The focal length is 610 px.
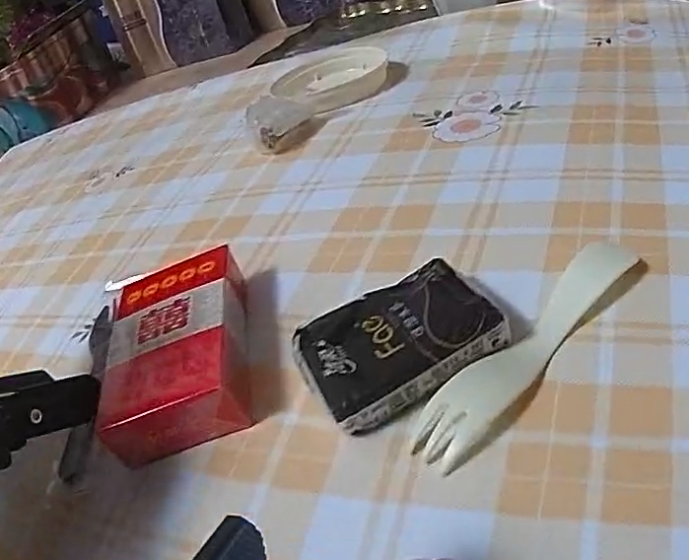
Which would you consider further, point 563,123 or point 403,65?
point 403,65

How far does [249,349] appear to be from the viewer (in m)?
0.246

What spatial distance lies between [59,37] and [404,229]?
2.602 ft

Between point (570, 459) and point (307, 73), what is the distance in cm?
39.5

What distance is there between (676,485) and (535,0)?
0.441 meters

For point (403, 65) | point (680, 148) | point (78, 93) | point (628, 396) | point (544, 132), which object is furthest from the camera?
point (78, 93)

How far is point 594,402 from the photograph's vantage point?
0.172 metres

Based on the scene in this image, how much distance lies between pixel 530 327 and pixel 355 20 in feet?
2.048

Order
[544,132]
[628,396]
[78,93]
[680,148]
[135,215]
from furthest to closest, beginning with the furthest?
[78,93] > [135,215] > [544,132] > [680,148] > [628,396]

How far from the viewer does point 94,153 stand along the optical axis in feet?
1.819

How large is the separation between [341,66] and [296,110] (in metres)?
0.109

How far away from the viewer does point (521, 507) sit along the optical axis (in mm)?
155

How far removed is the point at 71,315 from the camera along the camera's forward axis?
1.069 feet

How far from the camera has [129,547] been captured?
191 mm

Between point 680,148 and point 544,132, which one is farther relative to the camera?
point 544,132

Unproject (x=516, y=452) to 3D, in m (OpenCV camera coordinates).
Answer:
(0.050, 0.051, 0.169)

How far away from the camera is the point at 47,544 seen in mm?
204

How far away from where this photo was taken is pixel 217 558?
92 mm

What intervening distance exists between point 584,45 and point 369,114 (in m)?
0.165

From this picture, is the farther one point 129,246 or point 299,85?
point 299,85

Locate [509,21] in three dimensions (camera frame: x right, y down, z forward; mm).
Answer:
(123, -217, 457)

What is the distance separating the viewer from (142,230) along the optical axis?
37.1 centimetres

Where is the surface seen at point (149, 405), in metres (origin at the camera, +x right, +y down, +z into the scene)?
(-0.071, 0.042, 0.206)
